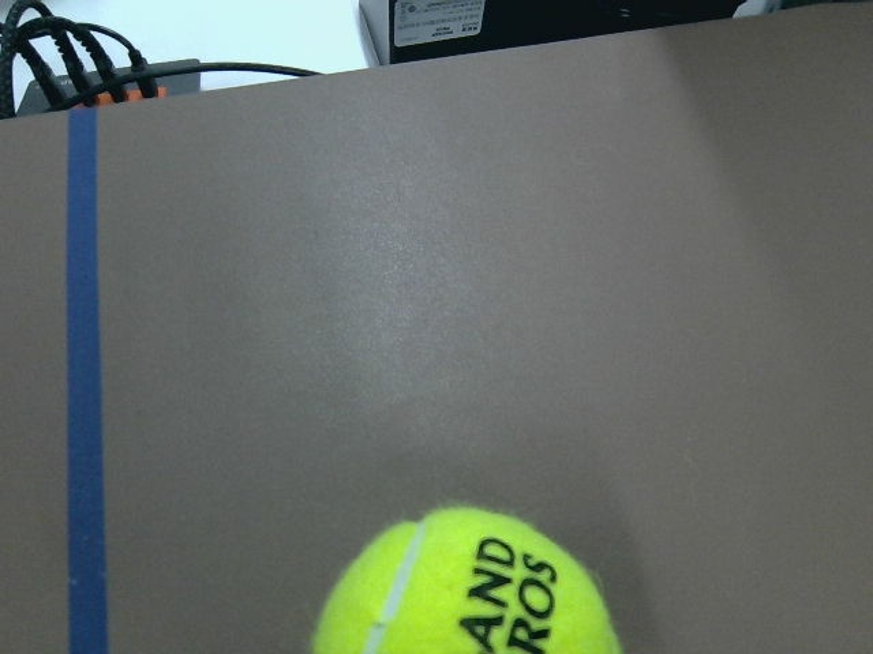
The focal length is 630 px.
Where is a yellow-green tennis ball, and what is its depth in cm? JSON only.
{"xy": [461, 579], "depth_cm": 12.9}
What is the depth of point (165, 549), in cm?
18.1
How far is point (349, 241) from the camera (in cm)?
22.4
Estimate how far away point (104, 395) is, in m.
0.197
